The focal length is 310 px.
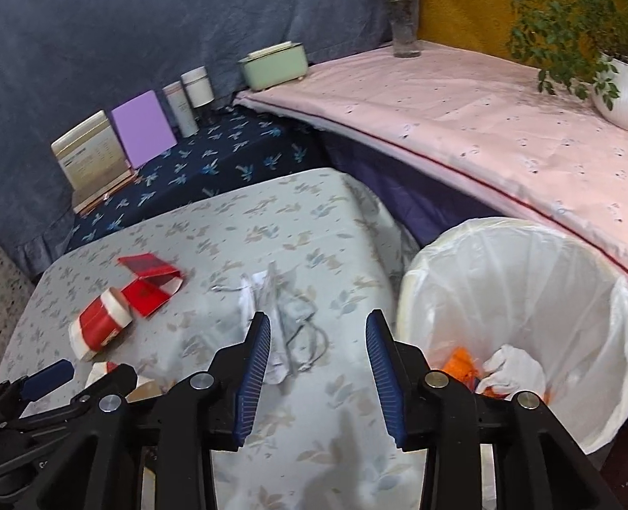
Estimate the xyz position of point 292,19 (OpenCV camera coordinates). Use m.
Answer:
(-0.076, -0.808, 0.861)

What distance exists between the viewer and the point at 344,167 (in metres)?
0.866

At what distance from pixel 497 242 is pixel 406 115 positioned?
0.267 metres

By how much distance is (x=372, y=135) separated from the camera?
0.473 m

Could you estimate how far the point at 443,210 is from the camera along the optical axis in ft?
2.047

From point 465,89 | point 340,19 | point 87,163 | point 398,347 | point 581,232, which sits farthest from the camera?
point 340,19

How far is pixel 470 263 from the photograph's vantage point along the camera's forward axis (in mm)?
327

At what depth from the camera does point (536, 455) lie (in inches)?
1.84

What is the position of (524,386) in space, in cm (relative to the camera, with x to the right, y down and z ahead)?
(28.0, 18.0, 32.5)

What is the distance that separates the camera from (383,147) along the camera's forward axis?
18.05 inches

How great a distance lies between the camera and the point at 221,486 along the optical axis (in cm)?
18.9

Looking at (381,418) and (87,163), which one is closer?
(381,418)

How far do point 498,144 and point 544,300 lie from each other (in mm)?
219

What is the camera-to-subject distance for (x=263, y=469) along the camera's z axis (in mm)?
197

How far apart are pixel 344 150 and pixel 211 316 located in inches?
24.79

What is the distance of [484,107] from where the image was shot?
1.555ft

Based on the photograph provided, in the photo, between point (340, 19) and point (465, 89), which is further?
point (340, 19)

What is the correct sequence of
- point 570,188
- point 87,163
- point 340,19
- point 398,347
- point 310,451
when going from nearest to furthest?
point 398,347, point 310,451, point 570,188, point 87,163, point 340,19

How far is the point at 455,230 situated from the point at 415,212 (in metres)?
0.443

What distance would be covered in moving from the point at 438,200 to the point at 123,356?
2.048ft

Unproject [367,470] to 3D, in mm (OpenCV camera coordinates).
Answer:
(37, 151, 180)

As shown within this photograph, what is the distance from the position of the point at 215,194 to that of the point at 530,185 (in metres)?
0.673

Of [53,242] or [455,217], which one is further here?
[53,242]
